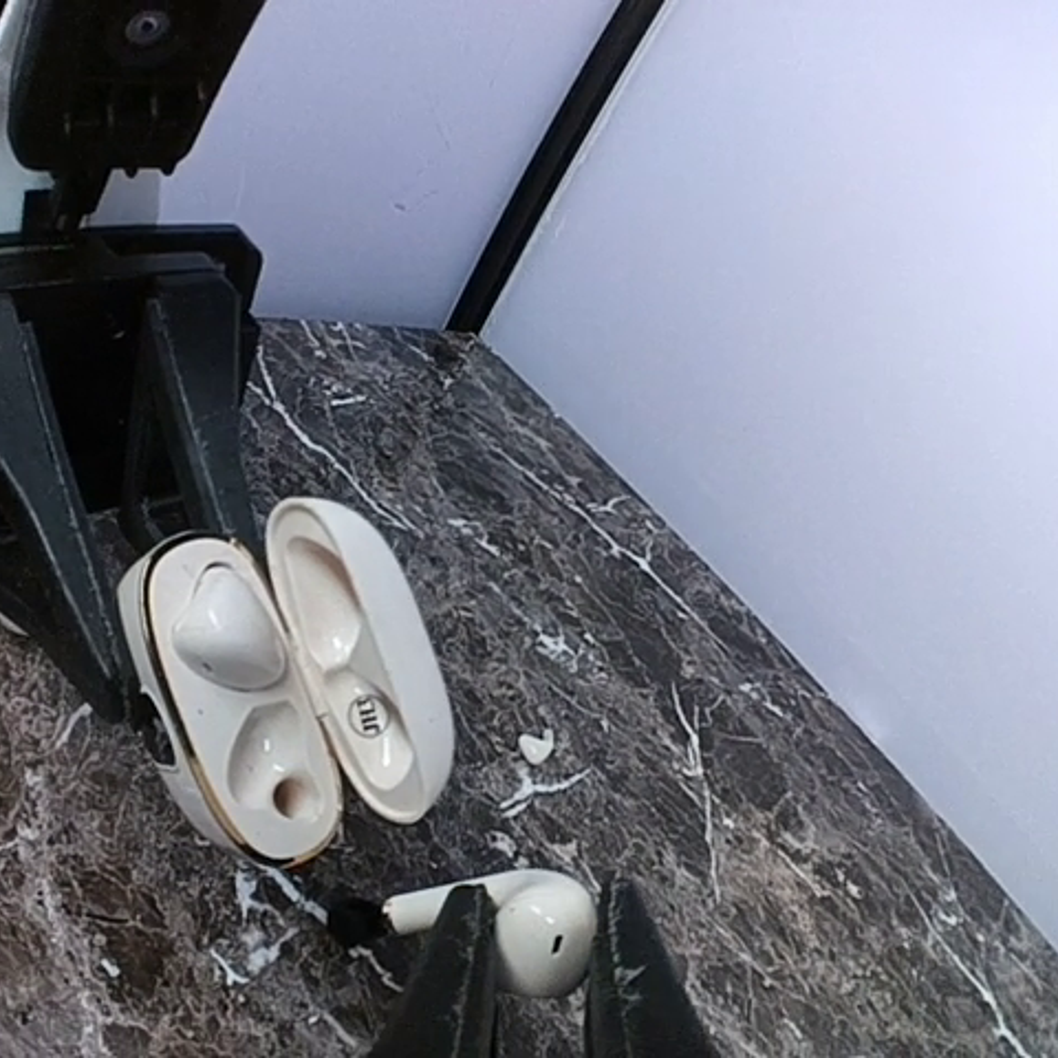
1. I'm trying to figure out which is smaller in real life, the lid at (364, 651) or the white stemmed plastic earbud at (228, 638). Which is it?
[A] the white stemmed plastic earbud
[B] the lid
A
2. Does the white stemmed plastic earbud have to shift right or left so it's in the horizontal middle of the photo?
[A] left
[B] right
B
